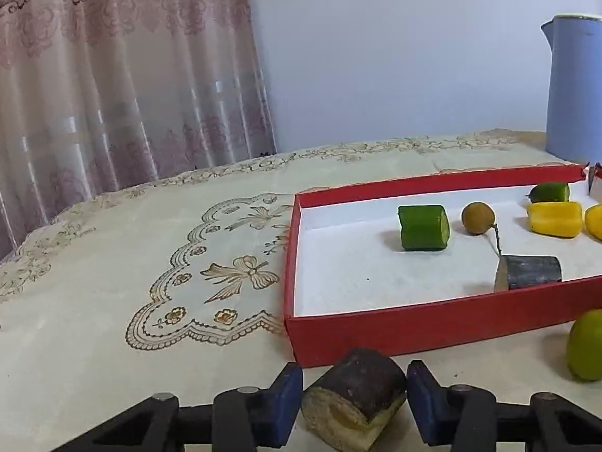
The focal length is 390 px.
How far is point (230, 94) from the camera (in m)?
1.17
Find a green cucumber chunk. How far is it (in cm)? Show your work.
Pixel: (422, 227)
Opposite edges: (423, 205), (424, 251)
Span in the image = sqrt((424 - 423)^2 + (251 - 205)^2) = 46 px
Real span ≈ 3.4 cm
Depth = focal length * real span / span in the image = 390 * 3.4 / 46 = 28.8 cm
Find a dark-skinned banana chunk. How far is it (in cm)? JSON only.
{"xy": [354, 406], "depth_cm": 12.8}
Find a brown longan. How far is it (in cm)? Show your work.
Pixel: (478, 217)
Opposite edges: (470, 203), (485, 233)
Span in the image = sqrt((485 - 470)^2 + (233 - 203)^2) = 34 px
Real span ≈ 2.7 cm
Depth = focal length * real span / span in the image = 390 * 2.7 / 34 = 31.0 cm
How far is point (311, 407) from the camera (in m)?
0.14
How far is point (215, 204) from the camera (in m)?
0.47
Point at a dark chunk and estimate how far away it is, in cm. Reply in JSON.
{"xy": [529, 271], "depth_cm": 19.6}
